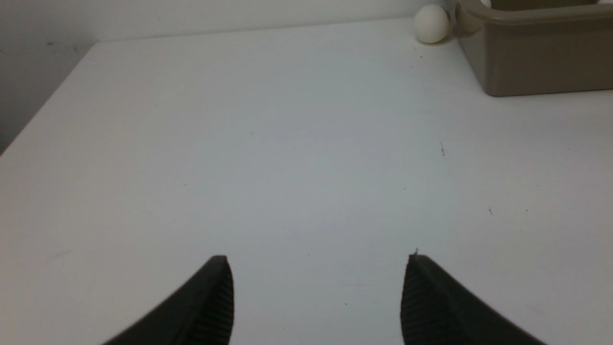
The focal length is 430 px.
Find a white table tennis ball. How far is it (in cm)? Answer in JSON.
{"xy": [433, 18], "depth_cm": 45.5}
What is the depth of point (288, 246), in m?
0.285
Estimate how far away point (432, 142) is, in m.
0.351
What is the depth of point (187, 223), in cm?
30.7
